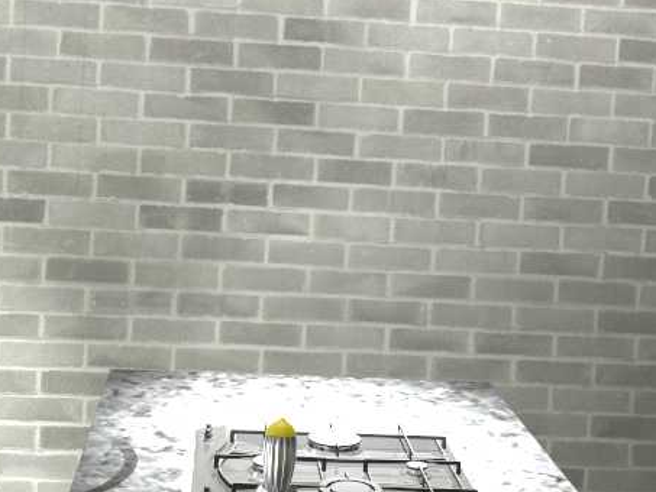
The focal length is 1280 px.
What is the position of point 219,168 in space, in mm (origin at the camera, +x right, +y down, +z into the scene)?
(-337, -241, 3986)

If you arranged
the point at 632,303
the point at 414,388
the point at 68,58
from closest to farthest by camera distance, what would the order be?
the point at 414,388 < the point at 68,58 < the point at 632,303

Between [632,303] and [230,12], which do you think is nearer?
[230,12]

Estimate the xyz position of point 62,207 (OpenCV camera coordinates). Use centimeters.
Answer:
(-81, -12, 396)

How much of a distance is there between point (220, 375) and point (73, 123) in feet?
4.05

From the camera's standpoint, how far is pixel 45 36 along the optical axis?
12.7 feet

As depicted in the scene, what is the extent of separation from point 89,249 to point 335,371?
861 mm

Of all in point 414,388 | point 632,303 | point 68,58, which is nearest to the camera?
point 414,388

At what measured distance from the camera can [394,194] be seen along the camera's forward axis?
159 inches

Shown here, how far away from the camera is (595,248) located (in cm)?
413

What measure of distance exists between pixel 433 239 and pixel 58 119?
4.02 feet

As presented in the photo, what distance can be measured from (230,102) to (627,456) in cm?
173

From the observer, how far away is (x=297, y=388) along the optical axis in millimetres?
2961

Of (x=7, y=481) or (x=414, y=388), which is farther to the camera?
(x=7, y=481)

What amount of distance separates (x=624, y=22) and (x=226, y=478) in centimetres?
235

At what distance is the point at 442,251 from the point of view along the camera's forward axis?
4.09 metres

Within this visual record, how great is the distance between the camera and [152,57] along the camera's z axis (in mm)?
3915

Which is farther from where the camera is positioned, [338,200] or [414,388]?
[338,200]

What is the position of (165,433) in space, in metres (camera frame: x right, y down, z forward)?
(-0.32, 0.36, 2.57)

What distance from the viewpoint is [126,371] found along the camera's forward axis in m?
3.02

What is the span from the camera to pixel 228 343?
4.07m

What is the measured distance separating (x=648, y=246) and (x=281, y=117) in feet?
4.11

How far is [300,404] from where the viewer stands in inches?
111
